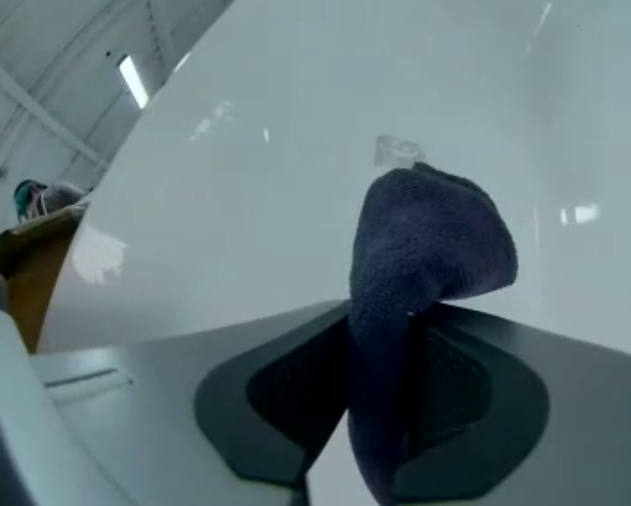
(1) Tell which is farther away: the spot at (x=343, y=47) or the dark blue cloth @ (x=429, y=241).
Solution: That's the spot at (x=343, y=47).
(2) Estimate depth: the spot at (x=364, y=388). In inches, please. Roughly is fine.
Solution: The depth is 4 in.
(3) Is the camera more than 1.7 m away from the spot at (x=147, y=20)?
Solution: Yes
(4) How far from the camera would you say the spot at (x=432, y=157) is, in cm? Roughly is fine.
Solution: I'd estimate 25 cm.
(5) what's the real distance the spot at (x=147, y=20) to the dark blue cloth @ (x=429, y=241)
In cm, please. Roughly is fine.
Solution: Straight line: 440 cm.
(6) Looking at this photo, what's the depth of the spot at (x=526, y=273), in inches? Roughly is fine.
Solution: The depth is 9 in.
